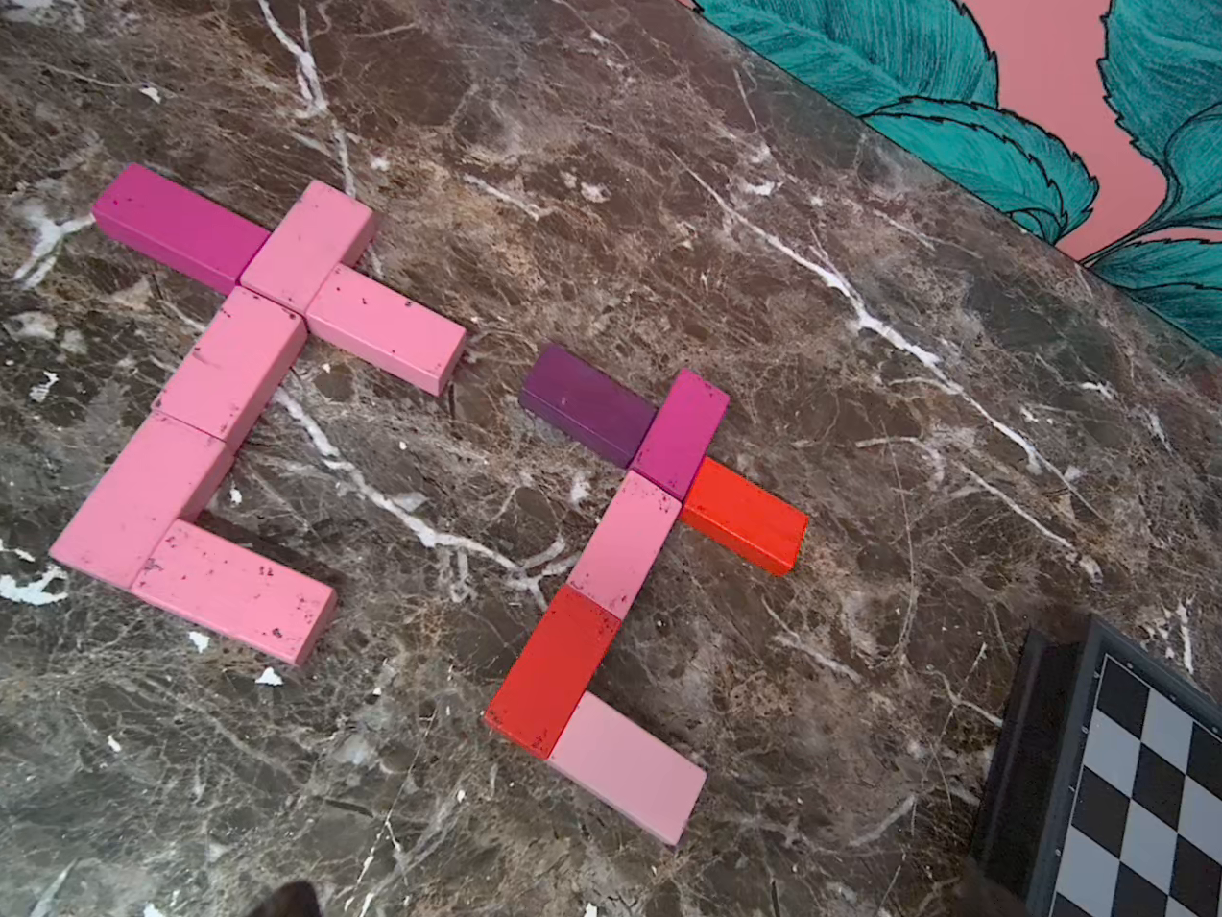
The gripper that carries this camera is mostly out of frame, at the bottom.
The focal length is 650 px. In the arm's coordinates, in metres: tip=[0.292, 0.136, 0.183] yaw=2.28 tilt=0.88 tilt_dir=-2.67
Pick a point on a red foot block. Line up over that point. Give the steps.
Red foot block: at (536, 701)
Going straight down, the gripper lands at: (515, 855)
Offset right in the image ≈ 0.002 m
Offset up in the image ≈ 0.053 m
Image right, in the arm's axes = (cos(yaw), sin(yaw)) = (cos(2.28), sin(2.28)) = (-0.651, 0.759)
Image up, in the arm's axes = (-sin(yaw), cos(yaw)) = (-0.759, -0.651)
Move = offset right × image right + offset up × image up = 0.002 × (-0.651, 0.759) + 0.053 × (-0.759, -0.651) = (-0.042, -0.033) m
Goal = tip + move = (0.292, 0.136) + (-0.042, -0.033) = (0.250, 0.103) m
Distance to move = √((-0.042)² + (-0.033)²) = 0.053 m
Lined up before the move (within 0.02 m)? 0.053 ≥ 0.02, so no
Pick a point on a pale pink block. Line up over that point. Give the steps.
Pale pink block: at (606, 753)
Going straight down, the gripper lands at: (515, 855)
Offset right in the image ≈ 0.032 m
Offset up in the image ≈ 0.036 m
Image right, in the arm's axes = (cos(yaw), sin(yaw)) = (cos(2.28), sin(2.28)) = (-0.651, 0.759)
Image up, in the arm's axes = (-sin(yaw), cos(yaw)) = (-0.759, -0.651)
Move = offset right × image right + offset up × image up = 0.032 × (-0.651, 0.759) + 0.036 × (-0.759, -0.651) = (-0.048, 0.001) m
Goal = tip + move = (0.292, 0.136) + (-0.048, 0.001) = (0.244, 0.137) m
Distance to move = √((-0.048)² + 0.001²) = 0.048 m
Lined up before the move (within 0.02 m)? 0.048 ≥ 0.02, so no
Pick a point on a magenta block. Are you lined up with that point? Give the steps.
Magenta block: at (164, 221)
Going straight down, the gripper lands at: (515, 855)
Offset right in the image ≈ -0.165 m
Offset up in the image ≈ 0.226 m
Image right, in the arm's axes = (cos(yaw), sin(yaw)) = (cos(2.28), sin(2.28)) = (-0.651, 0.759)
Image up, in the arm's axes = (-sin(yaw), cos(yaw)) = (-0.759, -0.651)
Move = offset right × image right + offset up × image up = -0.165 × (-0.651, 0.759) + 0.226 × (-0.759, -0.651) = (-0.064, -0.272) m
Goal = tip + move = (0.292, 0.136) + (-0.064, -0.272) = (0.228, -0.136) m
Distance to move = √((-0.064)² + (-0.272)²) = 0.279 m
Lined up (within 0.02 m)? 0.279 ≥ 0.02, so no
